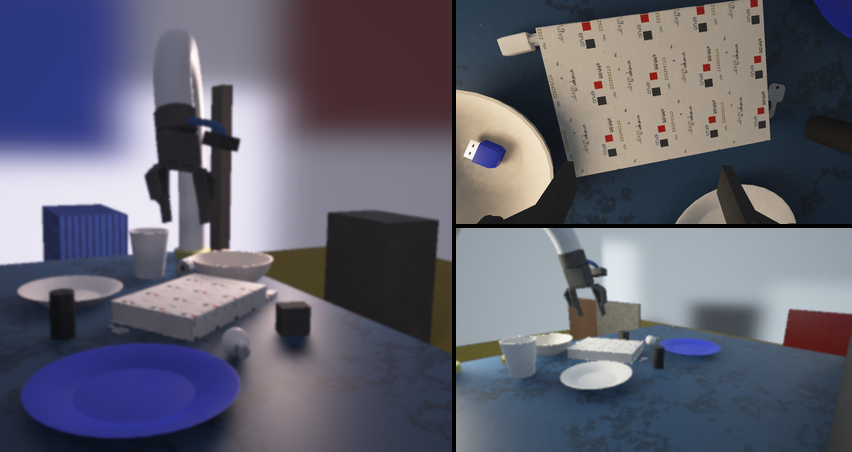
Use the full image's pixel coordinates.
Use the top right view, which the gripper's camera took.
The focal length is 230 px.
camera to the bowl seen at (x=515, y=167) distance pls
In centimeters, please. A rough figure will do. Say it as you would aloud.
=> Twenty-six centimetres
camera to the key seen at (x=774, y=96) distance pls
In centimeters, please. A rough figure will do. Say it as you would aloud.
=> Twenty-eight centimetres
camera to the cylinder seen at (x=830, y=133) distance pls
In centimeters, please. A rough figure will do. Say it as you would aloud.
=> Twenty-six centimetres
camera to the plug seen at (x=518, y=44) distance pls
In centimeters, please. A rough figure will do. Say it as you would aloud.
=> Twenty-three centimetres
camera to the book seen at (x=658, y=84) distance pls
In centimeters, please. A rough figure will do. Say it as you would aloud.
=> Twenty-three centimetres
camera to pixel (x=667, y=70) distance pls
In centimeters, please. A rough figure will do. Say it as you would aloud.
=> Twenty-three centimetres
